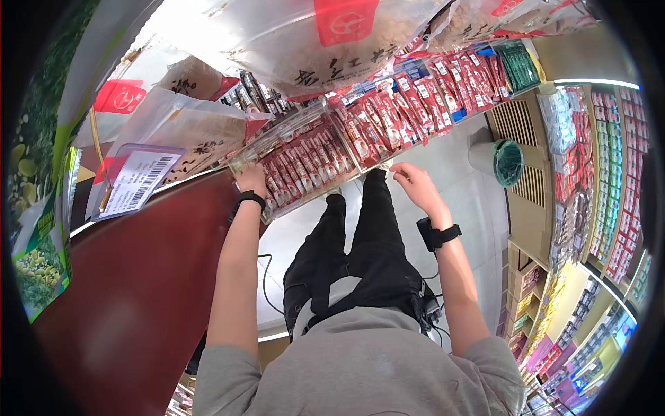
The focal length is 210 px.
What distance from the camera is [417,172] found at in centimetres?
36.8

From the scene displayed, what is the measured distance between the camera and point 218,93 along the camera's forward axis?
0.23 metres

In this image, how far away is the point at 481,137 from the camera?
1073 mm

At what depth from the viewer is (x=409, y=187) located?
0.38 m

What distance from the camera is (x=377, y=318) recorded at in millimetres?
288

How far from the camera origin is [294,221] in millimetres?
1213

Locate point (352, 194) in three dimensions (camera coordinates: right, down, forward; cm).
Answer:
(10.5, -4.1, 112.7)

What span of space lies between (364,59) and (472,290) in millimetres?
372

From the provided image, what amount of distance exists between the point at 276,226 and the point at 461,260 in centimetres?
110.9

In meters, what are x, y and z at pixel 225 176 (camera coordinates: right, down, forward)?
(-0.321, -0.078, 0.578)

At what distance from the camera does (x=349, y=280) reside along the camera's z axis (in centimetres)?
39.1

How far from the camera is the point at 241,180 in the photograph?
468 millimetres

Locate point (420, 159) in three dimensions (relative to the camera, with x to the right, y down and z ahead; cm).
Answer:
(48.5, -23.5, 109.0)

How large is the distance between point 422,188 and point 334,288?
0.808 feet

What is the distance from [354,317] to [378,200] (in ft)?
1.67

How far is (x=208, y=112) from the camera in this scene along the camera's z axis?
0.13 metres

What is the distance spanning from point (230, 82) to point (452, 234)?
1.416 feet
